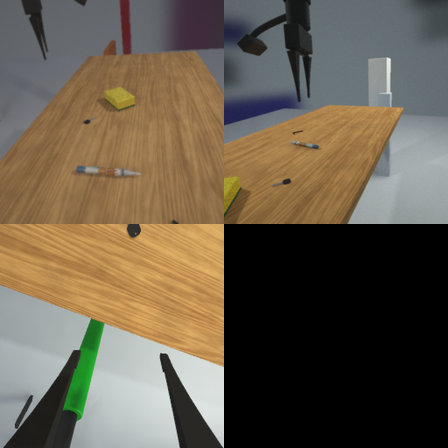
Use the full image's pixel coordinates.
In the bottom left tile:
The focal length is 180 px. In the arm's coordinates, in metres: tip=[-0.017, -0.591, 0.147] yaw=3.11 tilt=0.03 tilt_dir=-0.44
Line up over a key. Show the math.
Key: at (132, 224)
Going straight down, the gripper lands at: (126, 275)
Error right in the picture ≈ 0.005 m
Error up in the picture ≈ 0.083 m
Picture right, in the arm's axes = (cos(yaw), sin(yaw)) = (cos(3.11), sin(3.11)) = (-1.000, 0.032)
Picture up, in the arm's axes = (-sin(yaw), cos(yaw)) = (-0.032, -1.000)
Move = error right · picture right + error up · picture up = 0.005 · (-1.000, 0.032) + 0.083 · (-0.032, -1.000) = (-0.008, -0.083) m
Goal = tip + move = (-0.017, -0.591) + (-0.008, -0.083) = (-0.025, -0.674) m
Distance to move = √((-0.008)² + (-0.083)²) = 0.083 m
Lined up before moving (within 0.02 m)? 0.083 ≥ 0.02, so no
